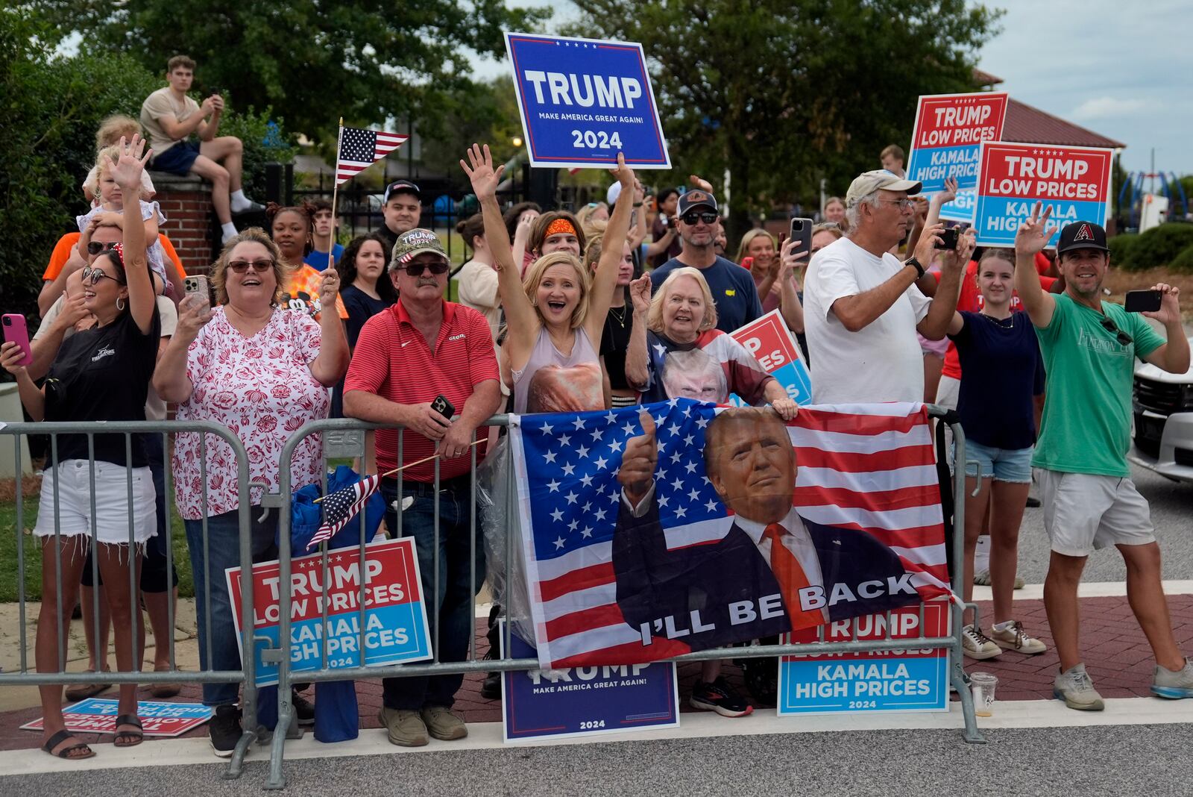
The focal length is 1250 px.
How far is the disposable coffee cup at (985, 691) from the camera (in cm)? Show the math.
Opposite edges: (984, 672), (981, 717)
Physical span ≈ 19.2 cm
Span in pixels = sqrt((984 - 981)^2 + (717 - 672)^2) = 45 px
Distance from the camera = focal length * physical span / span in pixels = 1250 * 19.2 / 45 = 533.3 cm
